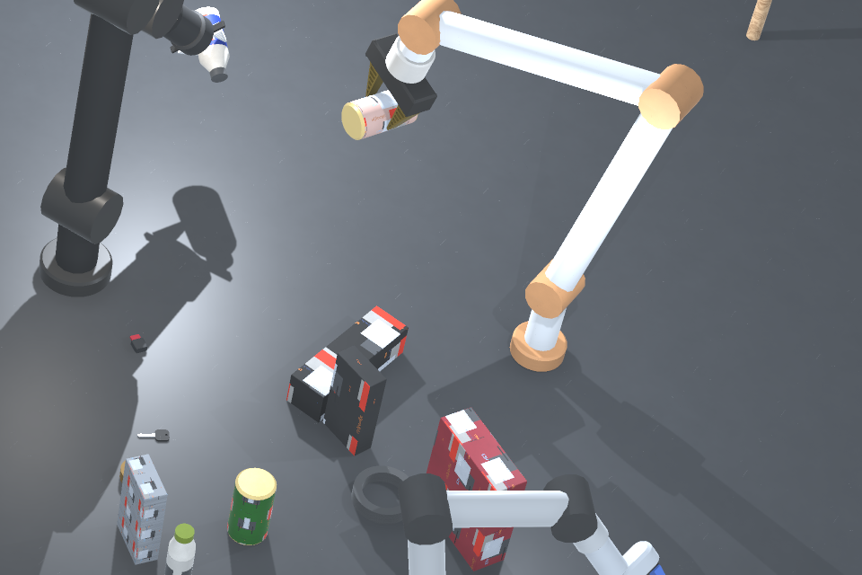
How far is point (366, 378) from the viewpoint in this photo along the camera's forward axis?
4.295 meters

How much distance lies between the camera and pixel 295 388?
4.433 m

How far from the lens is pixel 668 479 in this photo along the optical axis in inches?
176.68

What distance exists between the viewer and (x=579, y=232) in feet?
14.395

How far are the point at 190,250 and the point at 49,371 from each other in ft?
1.289

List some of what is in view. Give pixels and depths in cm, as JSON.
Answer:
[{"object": "key", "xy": [157, 435], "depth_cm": 435.9}]

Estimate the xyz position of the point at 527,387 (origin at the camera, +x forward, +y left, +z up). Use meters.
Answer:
(4.582, -0.168, -0.174)

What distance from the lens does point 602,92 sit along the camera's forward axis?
4188 mm

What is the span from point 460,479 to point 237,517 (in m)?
0.361

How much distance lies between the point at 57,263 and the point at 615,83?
105.2 centimetres

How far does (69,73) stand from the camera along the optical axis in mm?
4952

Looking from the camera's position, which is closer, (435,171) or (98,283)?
(98,283)

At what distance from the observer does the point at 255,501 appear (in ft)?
13.620

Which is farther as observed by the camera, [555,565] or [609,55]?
[609,55]

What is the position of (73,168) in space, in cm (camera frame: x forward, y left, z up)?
(439.2, 59.6, 19.8)

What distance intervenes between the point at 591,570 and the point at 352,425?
460mm

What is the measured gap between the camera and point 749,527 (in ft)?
14.572

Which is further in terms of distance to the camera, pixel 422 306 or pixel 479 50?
pixel 422 306
